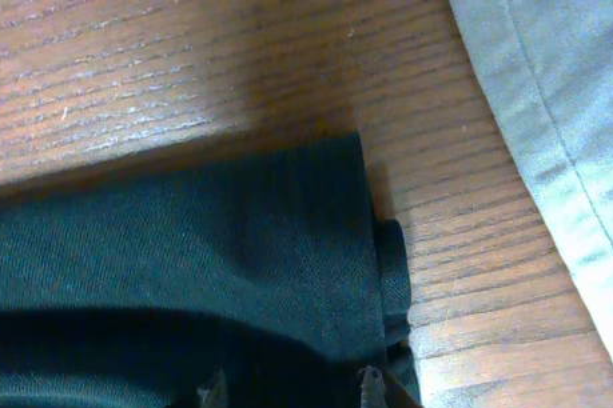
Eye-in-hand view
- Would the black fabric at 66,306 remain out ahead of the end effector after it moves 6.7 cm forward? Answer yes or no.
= no
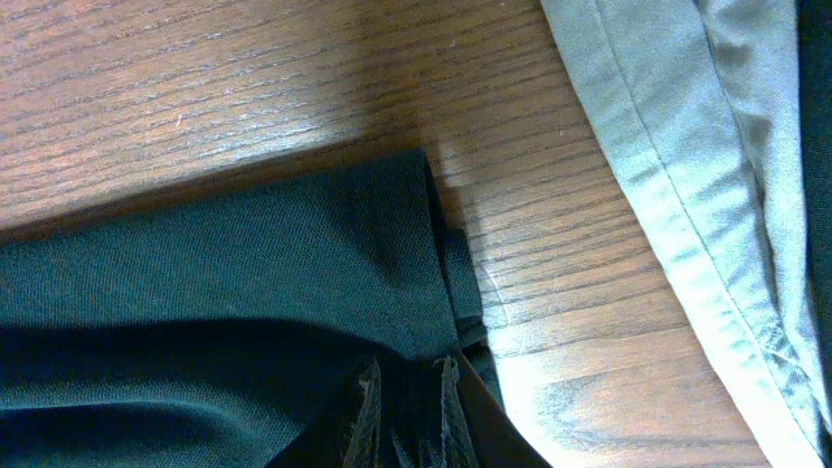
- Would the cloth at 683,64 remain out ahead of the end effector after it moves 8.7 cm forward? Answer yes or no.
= no
